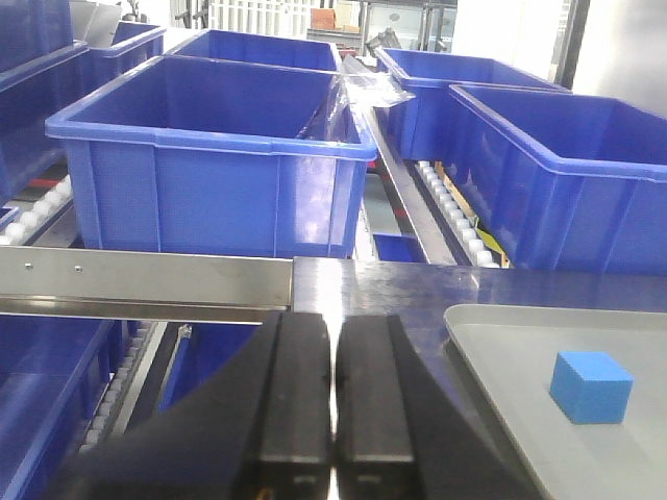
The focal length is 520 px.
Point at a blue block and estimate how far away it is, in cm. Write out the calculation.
Pixel: (591, 385)
Endpoints: (590, 423), (592, 353)
Span in pixels = √((592 − 590)² + (423 − 353)²) = 70 px
True span ≈ 4.6 cm
Distance from the camera = focal length × true span ÷ span in pixels = 520 × 4.6 ÷ 70 = 34.2 cm
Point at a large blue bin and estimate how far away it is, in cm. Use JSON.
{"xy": [418, 125], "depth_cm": 103.2}
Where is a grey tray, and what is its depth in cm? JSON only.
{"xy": [508, 344], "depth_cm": 43.4}
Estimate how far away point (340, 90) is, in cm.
84.0
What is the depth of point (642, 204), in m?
0.606
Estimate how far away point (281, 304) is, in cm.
62.8
